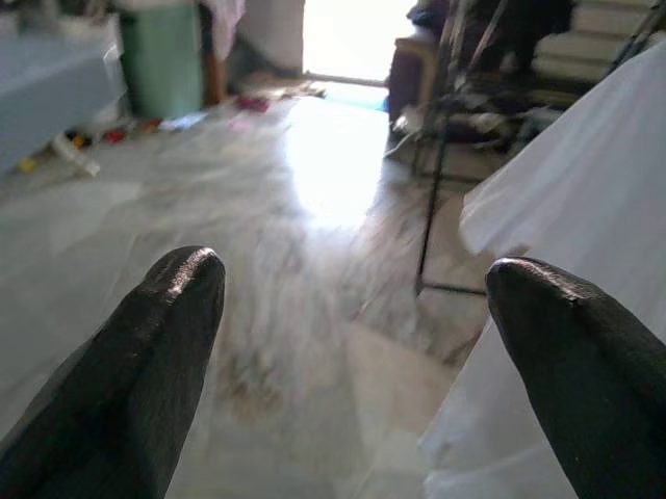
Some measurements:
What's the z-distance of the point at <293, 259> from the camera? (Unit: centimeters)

It's about 129.5 cm away.

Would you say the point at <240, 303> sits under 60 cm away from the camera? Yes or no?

no

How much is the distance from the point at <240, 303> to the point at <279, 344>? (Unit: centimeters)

The distance is about 17.8 cm.

